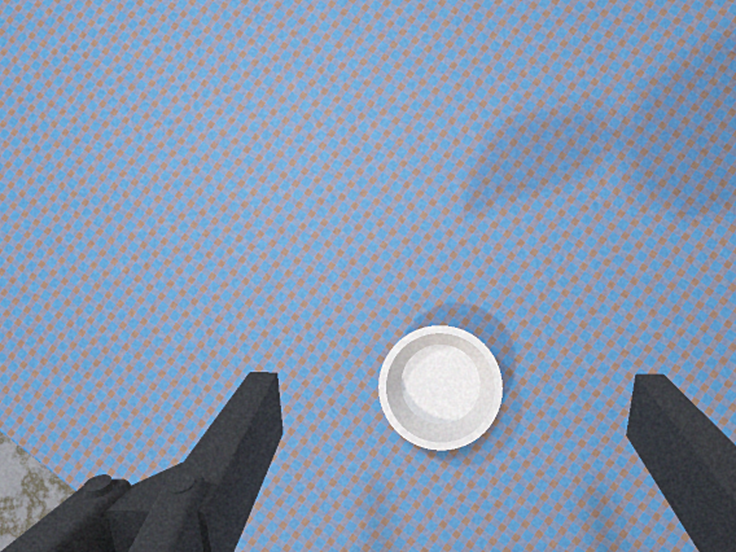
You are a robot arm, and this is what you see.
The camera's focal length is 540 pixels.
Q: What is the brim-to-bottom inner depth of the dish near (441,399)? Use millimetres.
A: 14
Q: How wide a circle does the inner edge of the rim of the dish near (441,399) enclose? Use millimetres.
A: 53
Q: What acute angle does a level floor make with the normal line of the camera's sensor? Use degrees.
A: 81
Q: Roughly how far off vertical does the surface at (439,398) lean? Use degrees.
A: 90
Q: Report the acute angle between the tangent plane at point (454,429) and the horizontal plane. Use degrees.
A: 66
